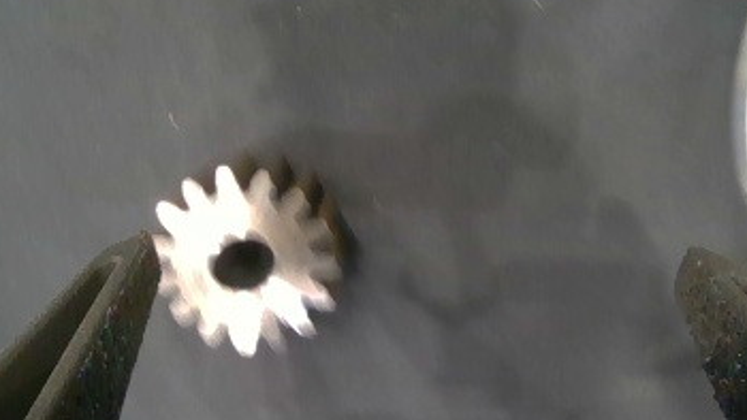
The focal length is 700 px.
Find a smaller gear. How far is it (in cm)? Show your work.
Position in the image: (246, 256)
Opposite edges: (247, 160), (247, 354)
Size in pixels = 354 - 160 = 194 px
True size ≈ 4.9 cm
Depth = focal length · true size / size in pixels = 700 · 4.9 / 194 = 17.7 cm
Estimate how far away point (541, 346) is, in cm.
19.2
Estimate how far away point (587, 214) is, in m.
0.179
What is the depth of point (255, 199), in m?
0.153
